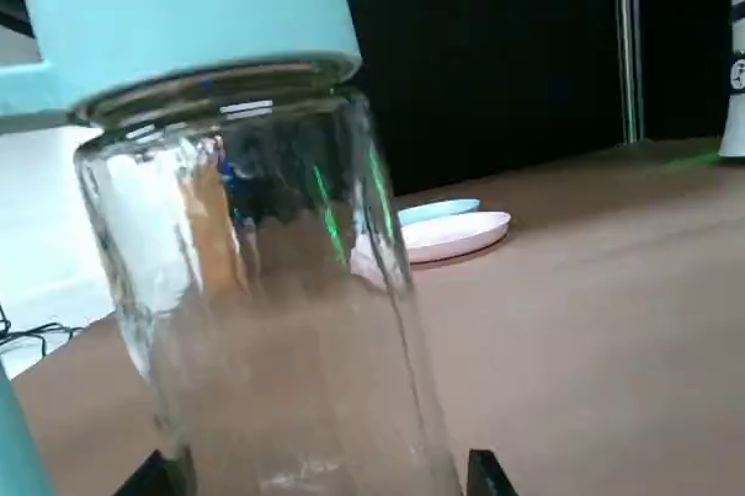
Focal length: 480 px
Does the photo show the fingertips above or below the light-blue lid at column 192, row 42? below
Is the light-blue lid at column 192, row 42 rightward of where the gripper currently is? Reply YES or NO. NO
